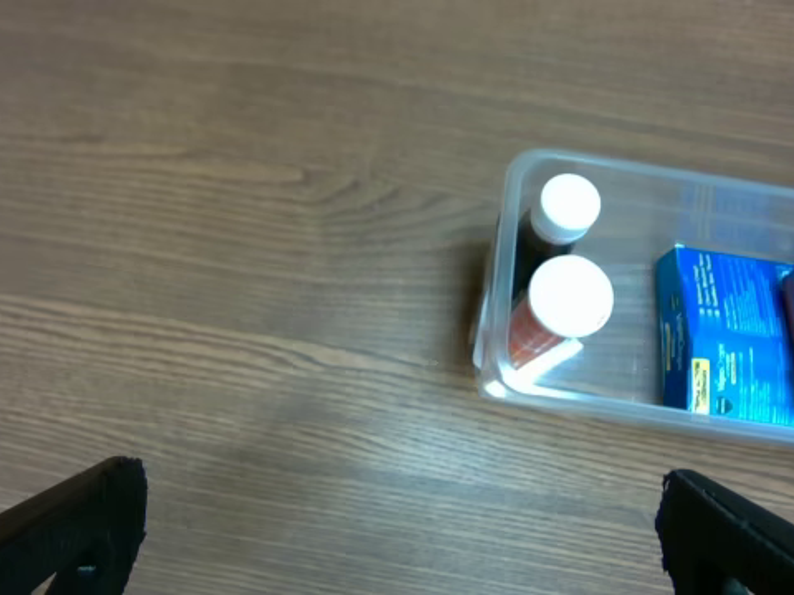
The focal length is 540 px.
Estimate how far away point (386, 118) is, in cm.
40.1
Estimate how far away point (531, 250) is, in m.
0.284
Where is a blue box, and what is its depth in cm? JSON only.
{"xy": [727, 364], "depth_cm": 31.8}
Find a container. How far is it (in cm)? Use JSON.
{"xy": [669, 207], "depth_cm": 31.7}
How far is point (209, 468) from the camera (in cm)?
31.8
